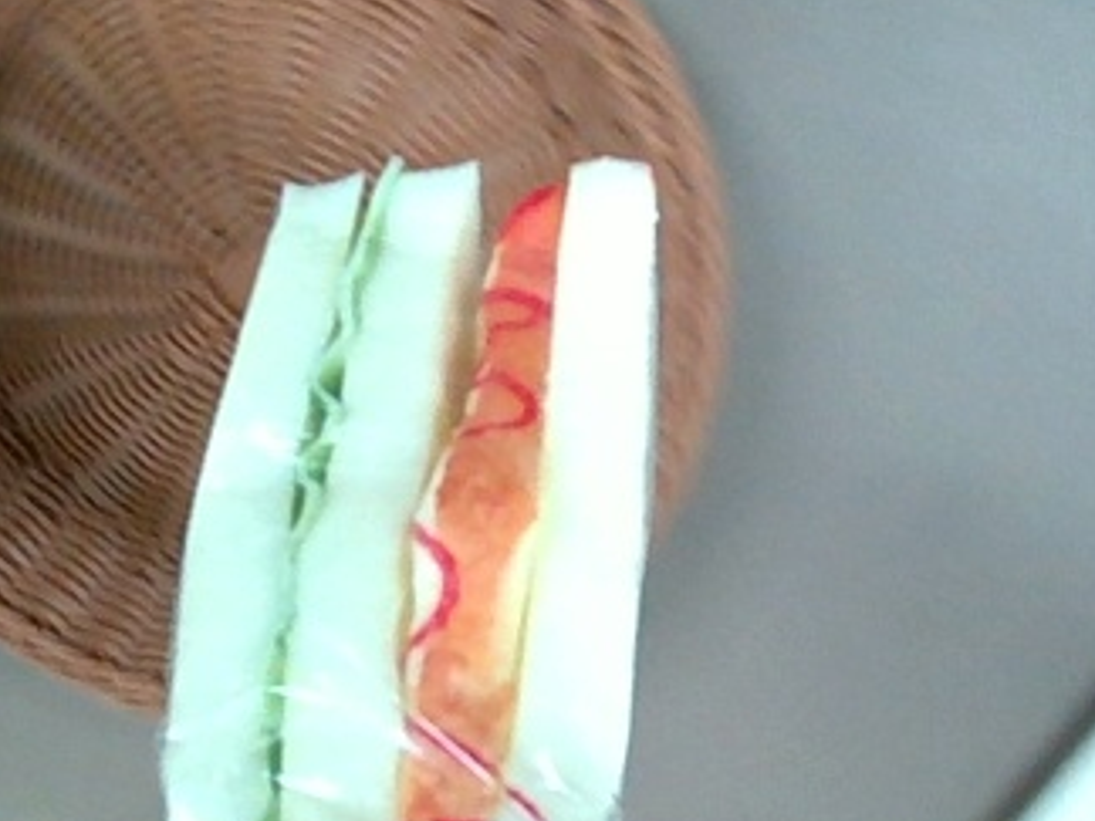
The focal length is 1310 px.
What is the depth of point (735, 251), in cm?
43.7
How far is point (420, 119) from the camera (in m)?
0.413
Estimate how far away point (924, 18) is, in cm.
40.9
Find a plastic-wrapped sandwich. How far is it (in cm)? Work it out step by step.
Pixel: (420, 511)
Endpoints: (177, 654), (631, 695)
Size in pixels = √((631 − 177)² + (695 − 654)²) = 456 px
Real size ≈ 4.3 cm
Depth = focal length × real size ÷ size in pixels = 1310 × 4.3 ÷ 456 = 12.4 cm
